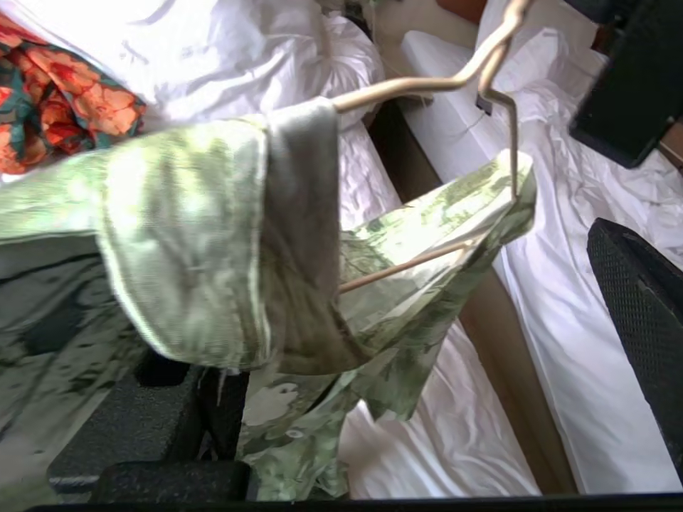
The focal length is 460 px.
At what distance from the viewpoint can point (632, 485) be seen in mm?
1065

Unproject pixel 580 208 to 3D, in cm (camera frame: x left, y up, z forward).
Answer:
(-76.1, 15.3, 138.3)

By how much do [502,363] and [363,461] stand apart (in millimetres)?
897

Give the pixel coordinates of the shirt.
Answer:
(195, 235)

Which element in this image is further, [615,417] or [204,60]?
[615,417]

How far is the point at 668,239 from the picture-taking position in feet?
4.68

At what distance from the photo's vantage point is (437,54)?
192.7 centimetres

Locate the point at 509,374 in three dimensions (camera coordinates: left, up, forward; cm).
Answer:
(-52.7, -37.2, 138.4)

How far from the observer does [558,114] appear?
161.4 cm

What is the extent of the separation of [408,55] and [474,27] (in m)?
0.41

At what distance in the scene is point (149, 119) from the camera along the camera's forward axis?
2.843 ft

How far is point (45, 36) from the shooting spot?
2.666ft

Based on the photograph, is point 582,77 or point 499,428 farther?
point 582,77

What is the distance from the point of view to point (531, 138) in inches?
60.03

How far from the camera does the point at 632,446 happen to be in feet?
3.54

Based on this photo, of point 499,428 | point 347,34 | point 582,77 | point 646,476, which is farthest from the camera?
point 582,77

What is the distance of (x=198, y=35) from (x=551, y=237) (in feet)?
3.43

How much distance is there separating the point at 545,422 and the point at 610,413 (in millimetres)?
206
